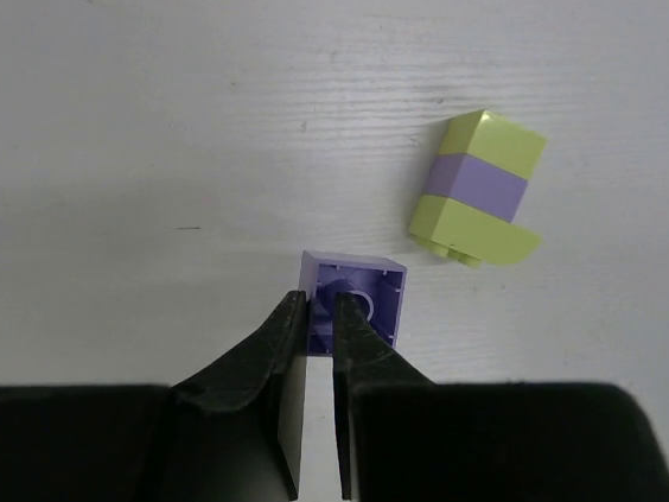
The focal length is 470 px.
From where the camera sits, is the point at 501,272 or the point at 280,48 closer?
the point at 280,48

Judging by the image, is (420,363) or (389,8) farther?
(420,363)

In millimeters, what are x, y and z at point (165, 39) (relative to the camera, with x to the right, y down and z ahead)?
(-71, -88, 193)

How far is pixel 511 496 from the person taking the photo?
0.03 m

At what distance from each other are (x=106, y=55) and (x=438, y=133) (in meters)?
0.15

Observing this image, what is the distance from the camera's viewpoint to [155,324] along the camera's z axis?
0.21 m

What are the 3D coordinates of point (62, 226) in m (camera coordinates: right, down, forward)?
(-0.117, -0.011, 0.199)

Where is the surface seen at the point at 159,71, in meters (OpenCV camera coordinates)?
(-0.074, -0.076, 0.195)

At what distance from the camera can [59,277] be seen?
0.662 feet

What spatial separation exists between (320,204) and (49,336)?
135 mm

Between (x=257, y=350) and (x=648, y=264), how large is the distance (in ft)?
0.81

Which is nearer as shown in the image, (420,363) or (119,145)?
(119,145)

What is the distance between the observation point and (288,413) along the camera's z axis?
0.08 metres

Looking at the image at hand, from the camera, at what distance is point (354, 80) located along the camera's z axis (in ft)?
0.69

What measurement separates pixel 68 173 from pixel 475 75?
0.615 ft

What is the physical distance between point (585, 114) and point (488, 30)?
66 millimetres

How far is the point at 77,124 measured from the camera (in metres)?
0.19

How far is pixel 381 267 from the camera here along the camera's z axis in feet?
0.50

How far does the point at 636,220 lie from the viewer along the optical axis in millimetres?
246

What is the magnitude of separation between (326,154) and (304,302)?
9.8cm

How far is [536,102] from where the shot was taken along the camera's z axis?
0.23m
